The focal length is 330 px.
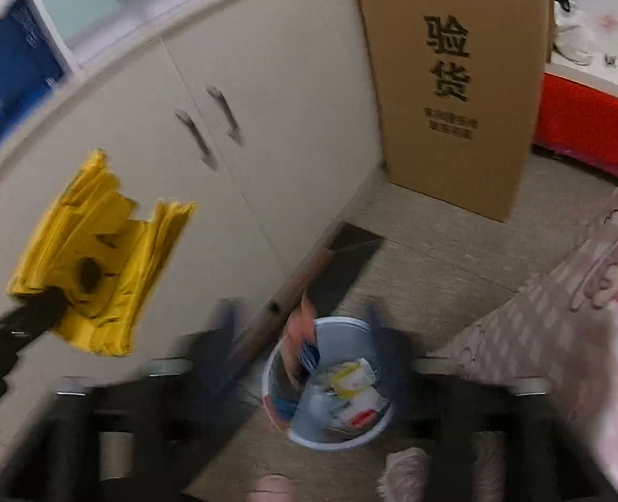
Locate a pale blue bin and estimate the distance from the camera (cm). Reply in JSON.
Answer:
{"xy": [329, 405], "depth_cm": 69.1}

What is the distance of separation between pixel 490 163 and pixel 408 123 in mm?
260

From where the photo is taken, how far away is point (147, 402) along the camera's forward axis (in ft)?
0.22

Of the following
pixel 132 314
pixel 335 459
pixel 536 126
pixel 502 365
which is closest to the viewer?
pixel 132 314

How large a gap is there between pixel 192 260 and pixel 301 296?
0.41 m

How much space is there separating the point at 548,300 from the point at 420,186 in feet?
3.01

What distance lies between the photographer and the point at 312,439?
22.83 inches

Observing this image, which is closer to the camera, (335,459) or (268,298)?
(335,459)

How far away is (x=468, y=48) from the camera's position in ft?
1.83

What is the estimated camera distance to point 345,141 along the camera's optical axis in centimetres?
84.2

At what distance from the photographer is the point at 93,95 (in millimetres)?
329

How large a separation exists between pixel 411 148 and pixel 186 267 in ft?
2.35

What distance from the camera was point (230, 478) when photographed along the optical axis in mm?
681

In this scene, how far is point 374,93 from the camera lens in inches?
33.79

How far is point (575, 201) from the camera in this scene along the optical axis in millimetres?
842

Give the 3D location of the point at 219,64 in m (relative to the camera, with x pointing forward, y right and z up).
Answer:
(0.461, -0.148, 0.305)

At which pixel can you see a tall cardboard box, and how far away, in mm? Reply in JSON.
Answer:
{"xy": [453, 65], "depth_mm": 615}

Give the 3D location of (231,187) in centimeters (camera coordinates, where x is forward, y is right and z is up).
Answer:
(60.3, -14.8, 11.9)

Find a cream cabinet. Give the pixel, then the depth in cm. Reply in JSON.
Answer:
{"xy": [247, 150], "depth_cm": 59.5}

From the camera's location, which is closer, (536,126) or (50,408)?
(50,408)
